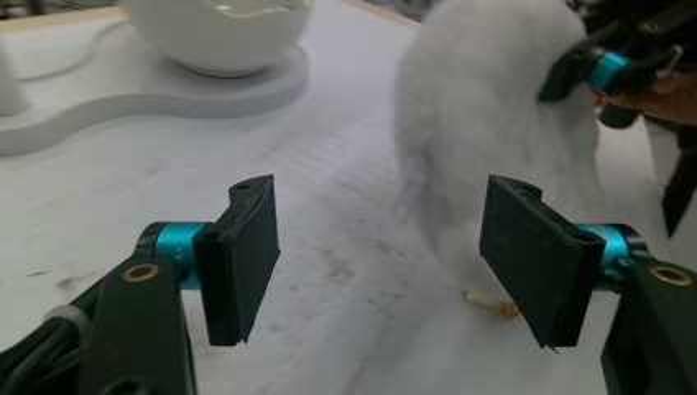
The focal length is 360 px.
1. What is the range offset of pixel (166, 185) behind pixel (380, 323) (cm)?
3.5
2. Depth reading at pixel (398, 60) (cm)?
41.9
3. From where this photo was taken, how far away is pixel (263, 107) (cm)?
27.1
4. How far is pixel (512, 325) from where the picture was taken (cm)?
18.0
